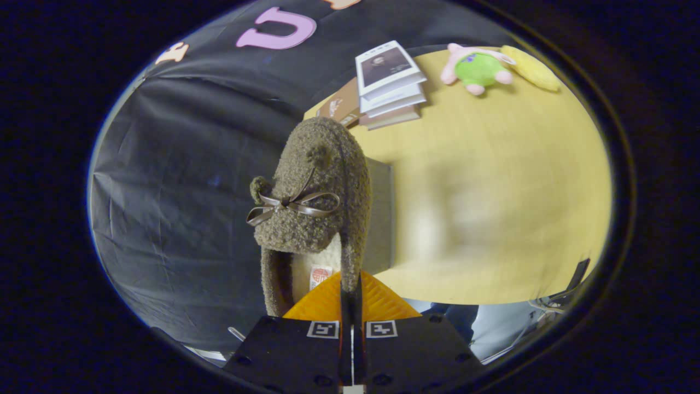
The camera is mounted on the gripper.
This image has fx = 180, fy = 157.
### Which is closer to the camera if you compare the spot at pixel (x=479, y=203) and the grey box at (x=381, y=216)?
spot at pixel (x=479, y=203)

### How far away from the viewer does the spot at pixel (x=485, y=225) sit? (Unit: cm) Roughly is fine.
27

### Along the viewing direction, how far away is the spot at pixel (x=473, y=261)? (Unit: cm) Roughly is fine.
27

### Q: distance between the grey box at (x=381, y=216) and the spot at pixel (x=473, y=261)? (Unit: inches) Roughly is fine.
9

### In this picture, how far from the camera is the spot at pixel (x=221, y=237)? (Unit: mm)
641

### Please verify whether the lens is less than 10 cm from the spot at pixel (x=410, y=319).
Yes.

